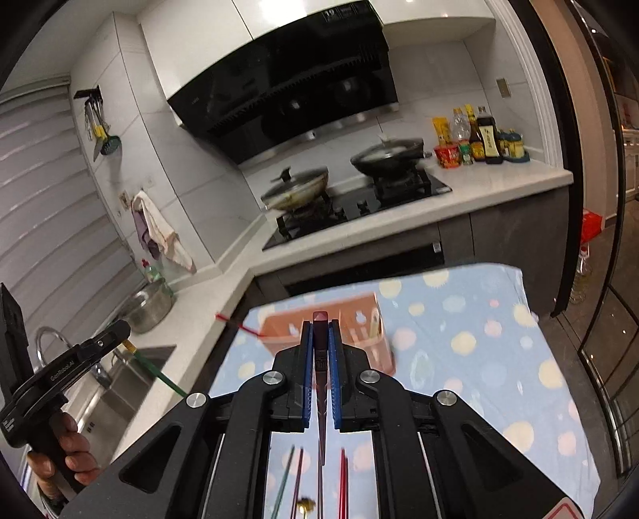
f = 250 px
From the camera's viewpoint, the closer of the spot at pixel (491, 135) and the spot at pixel (199, 334) is the spot at pixel (199, 334).
When the spot at pixel (369, 78) and the orange utensil holder seen at (359, 315) are compared by distance to the camera, the closer is the orange utensil holder seen at (359, 315).
Looking at the spot at pixel (374, 103) and the spot at pixel (513, 289), what sits nearer the lens is the spot at pixel (513, 289).
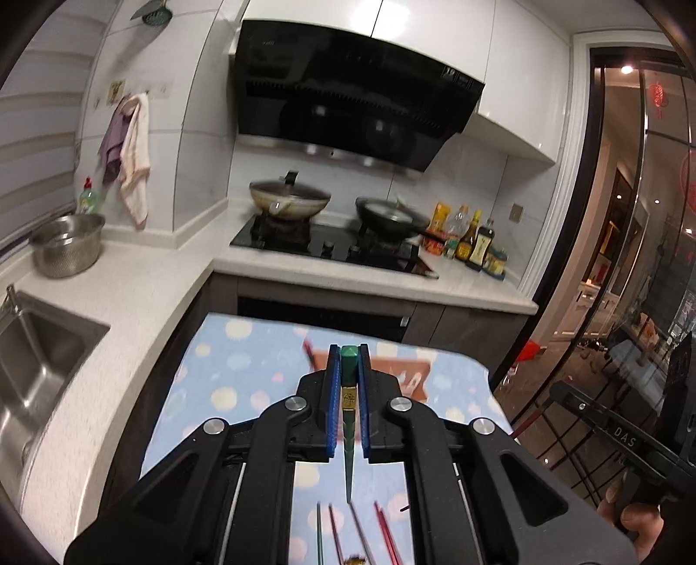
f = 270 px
From the camera's viewpoint, the closer of the blue dotted cloth seen at (243, 373) and the stove seen at (330, 247) is the blue dotted cloth.
When the spot at pixel (179, 382) and the spot at pixel (245, 340) are compared by distance to the camera, the closer is the spot at pixel (179, 382).
Looking at the white counter seen at (143, 287) and the spot at pixel (226, 440), what sits nearer the lens is the spot at pixel (226, 440).
